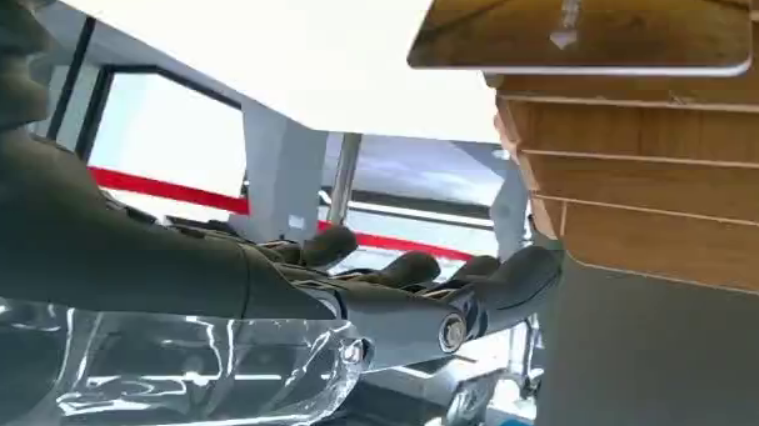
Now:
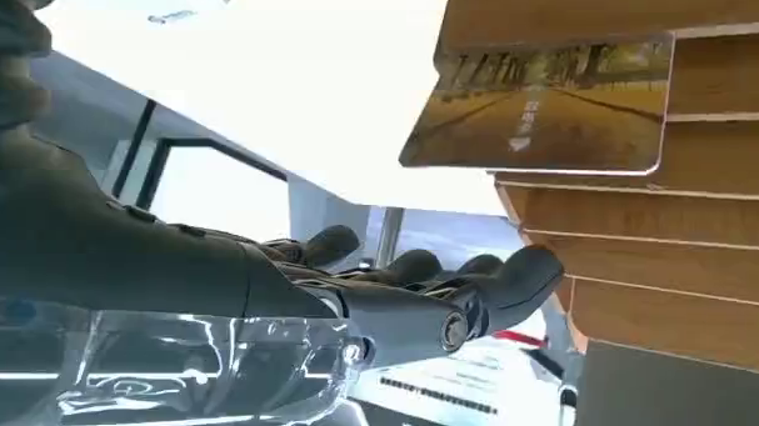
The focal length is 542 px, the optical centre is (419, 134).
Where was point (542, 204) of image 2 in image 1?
[544, 121]
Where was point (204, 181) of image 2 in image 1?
[151, 114]
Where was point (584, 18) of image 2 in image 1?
out of view
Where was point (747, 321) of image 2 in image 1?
[749, 244]
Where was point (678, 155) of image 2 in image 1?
hidden
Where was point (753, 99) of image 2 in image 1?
out of view
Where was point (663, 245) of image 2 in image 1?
[672, 166]
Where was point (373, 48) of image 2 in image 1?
out of view
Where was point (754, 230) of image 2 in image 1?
out of view
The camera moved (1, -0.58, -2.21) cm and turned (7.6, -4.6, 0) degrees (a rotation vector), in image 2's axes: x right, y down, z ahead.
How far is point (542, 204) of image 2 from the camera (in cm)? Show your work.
In image 1: (544, 121)
Lens distortion: small
Corrected for the turn = (544, 121) rotated by (-7.6, 4.6, 0) degrees = (592, 194)
Parallax in x = 592 - 542 = 50 px
Pixels from centre = 592 - 419 = 173 px
Depth = (focal length * move right - pixels from centre * move ahead) / parallax = (542 * 1 - 173 * (-2.21)) / 50 = (542 - (-382.33)) / 50 = 924.33 / 50 = 18.5 cm
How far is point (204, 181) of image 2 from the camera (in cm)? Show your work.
In image 1: (151, 114)
Lens distortion: small
Corrected for the turn = (151, 114) rotated by (-7.6, 4.6, 0) degrees = (202, 186)
Parallax in y = 186 - 181 = 5 px, too small to triangulate
Depth ≈ 331.9 cm
